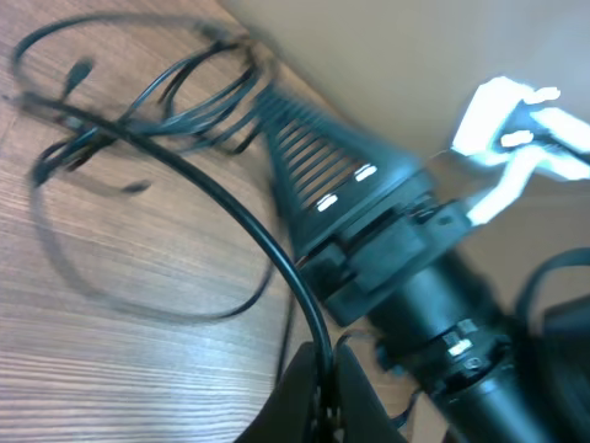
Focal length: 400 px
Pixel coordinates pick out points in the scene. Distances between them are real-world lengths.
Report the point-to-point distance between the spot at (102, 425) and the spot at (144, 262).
18.5 cm.

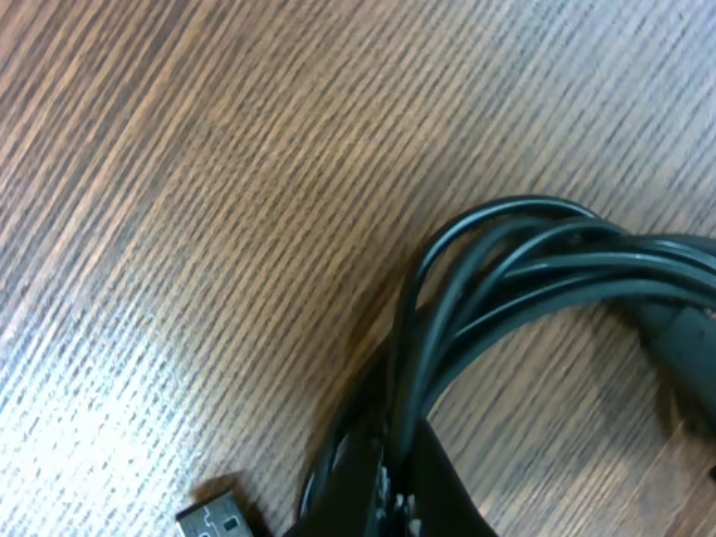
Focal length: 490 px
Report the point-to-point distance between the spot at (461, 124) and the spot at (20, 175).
8.7 cm.

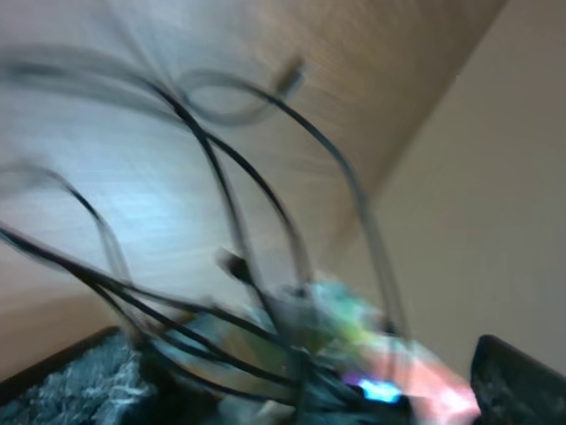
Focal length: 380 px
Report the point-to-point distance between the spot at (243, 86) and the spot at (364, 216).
56.8 cm.

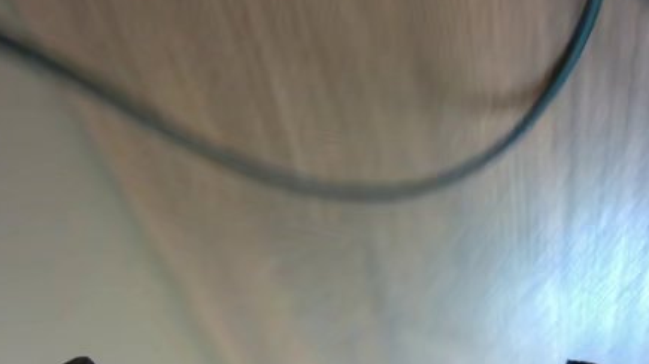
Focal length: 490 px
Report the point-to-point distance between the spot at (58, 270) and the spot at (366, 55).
36.7 cm.

